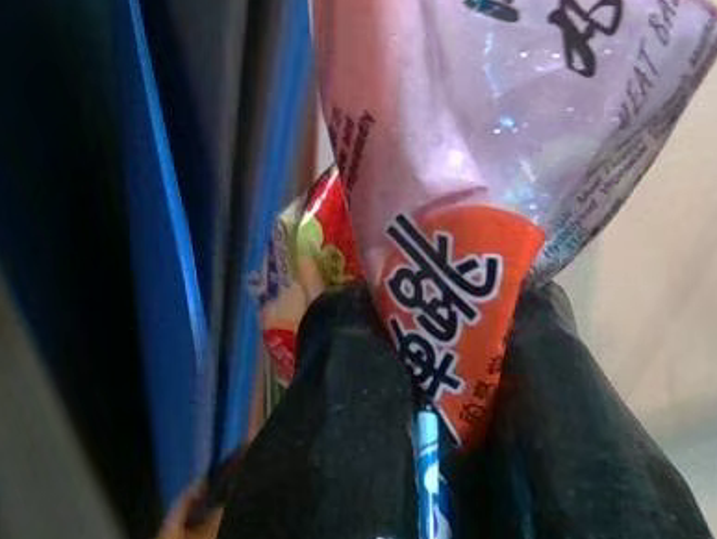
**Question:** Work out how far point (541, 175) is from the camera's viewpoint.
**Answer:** approximately 0.064 m

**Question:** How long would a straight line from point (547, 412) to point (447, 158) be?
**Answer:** approximately 0.022 m

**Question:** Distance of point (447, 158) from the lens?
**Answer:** approximately 0.063 m

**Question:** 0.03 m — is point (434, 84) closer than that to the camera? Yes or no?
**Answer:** no

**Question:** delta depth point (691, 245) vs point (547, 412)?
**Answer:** approximately 0.463 m

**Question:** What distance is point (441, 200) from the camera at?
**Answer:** approximately 0.063 m

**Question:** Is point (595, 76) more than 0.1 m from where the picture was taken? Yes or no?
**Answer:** no

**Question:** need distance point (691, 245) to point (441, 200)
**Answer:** approximately 0.515 m

